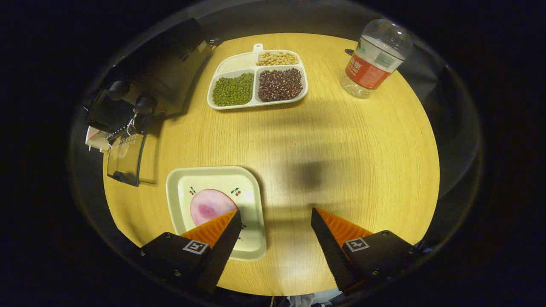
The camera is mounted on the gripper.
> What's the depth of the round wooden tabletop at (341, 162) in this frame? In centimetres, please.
15.5
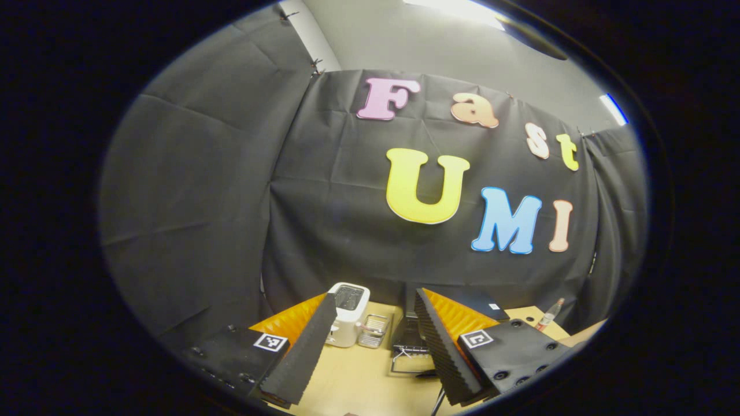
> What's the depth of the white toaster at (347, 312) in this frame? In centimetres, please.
42.7
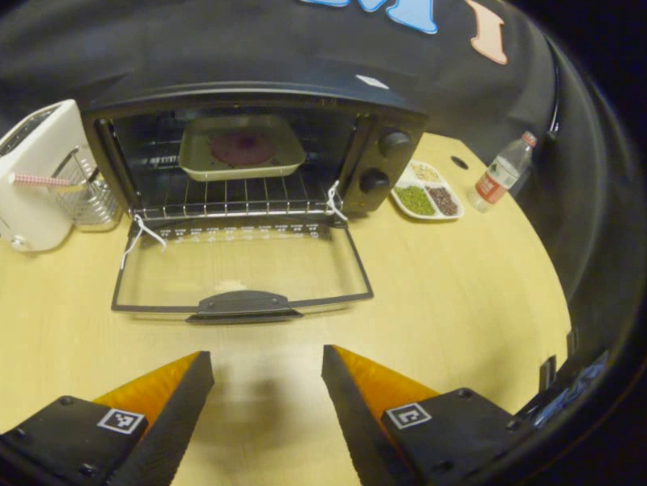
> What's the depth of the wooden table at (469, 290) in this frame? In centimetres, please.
35.4
